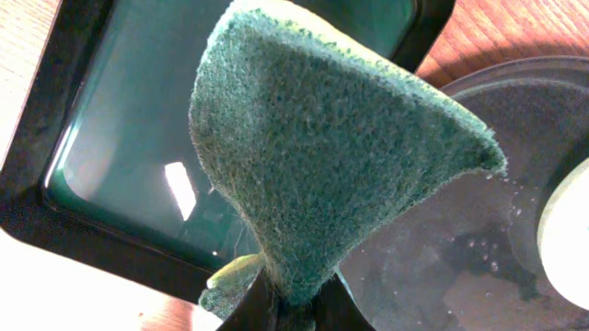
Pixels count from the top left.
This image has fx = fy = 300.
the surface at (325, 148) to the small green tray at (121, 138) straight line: 19.4 cm
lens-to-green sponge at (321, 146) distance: 6.7 cm
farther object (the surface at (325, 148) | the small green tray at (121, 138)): the small green tray at (121, 138)
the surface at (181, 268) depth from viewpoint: 23.6 cm
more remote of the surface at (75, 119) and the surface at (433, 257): the surface at (433, 257)
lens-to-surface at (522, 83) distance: 23.2 cm
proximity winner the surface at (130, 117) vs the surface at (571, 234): the surface at (130, 117)
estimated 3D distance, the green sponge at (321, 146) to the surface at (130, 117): 18.7 cm
